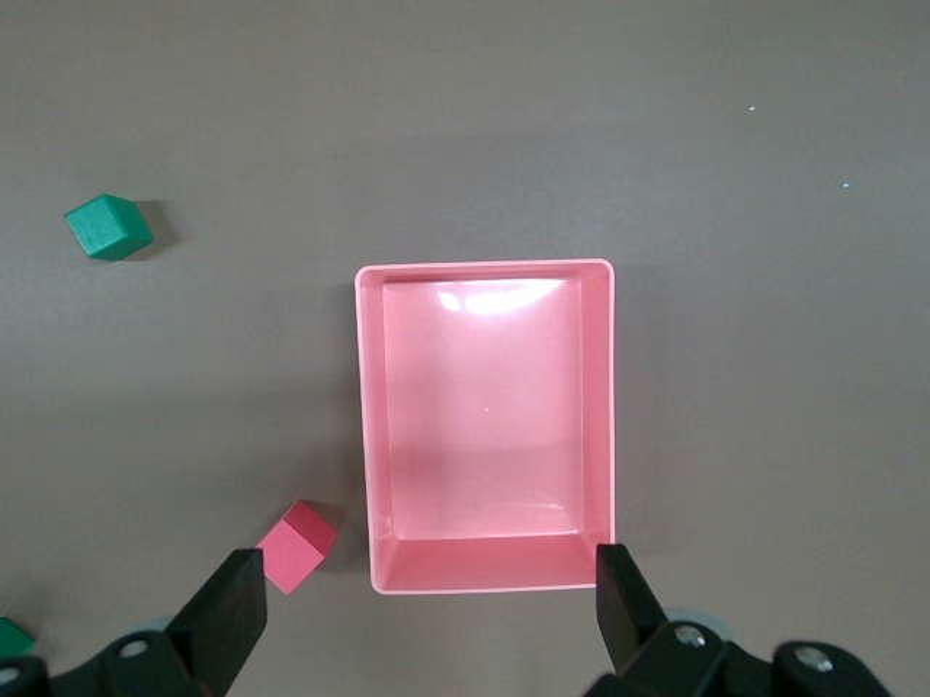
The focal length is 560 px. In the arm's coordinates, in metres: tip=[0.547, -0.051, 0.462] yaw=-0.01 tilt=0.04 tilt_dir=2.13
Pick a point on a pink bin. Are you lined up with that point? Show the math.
Pink bin: at (371, 423)
Spot straight below the gripper: (463, 368)
Gap right in the image ~ -0.090 m
Gap up in the image ~ -0.044 m
Image right, in the arm's axes = (cos(yaw), sin(yaw)) = (cos(-0.01), sin(-0.01)) = (1.000, -0.010)
Image up, in the arm's axes = (-sin(yaw), cos(yaw)) = (0.010, 1.000)
Move = gap right * image right + gap up * image up = -0.090 * (1.000, -0.010) + (-0.044) * (0.010, 1.000) = (-0.090, -0.043) m
Target = tip + move = (0.547, -0.051) + (-0.090, -0.043) = (0.457, -0.094) m
Length of the move = sqrt((-0.090)**2 + (-0.043)**2) = 0.100 m
Lined up (within 0.02 m)? 0.100 >= 0.02, so no
